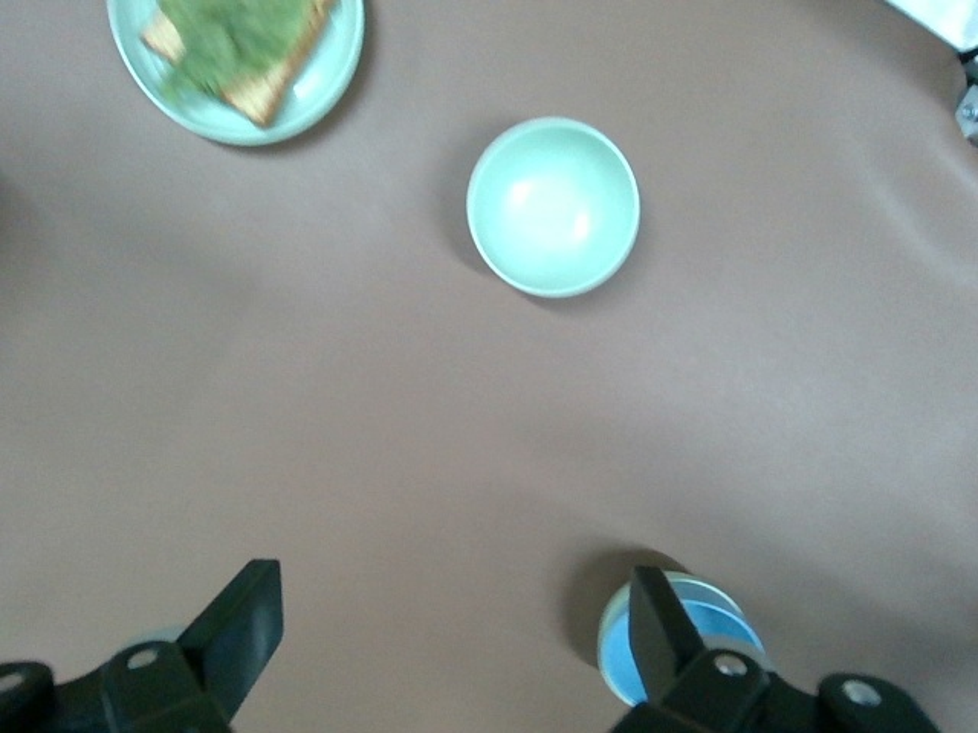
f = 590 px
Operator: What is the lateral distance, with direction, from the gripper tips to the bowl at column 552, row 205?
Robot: 2.4 inches right
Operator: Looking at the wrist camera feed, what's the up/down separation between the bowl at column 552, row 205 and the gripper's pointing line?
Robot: 6.9 inches up
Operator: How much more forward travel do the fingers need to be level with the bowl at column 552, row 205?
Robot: 14.3 inches
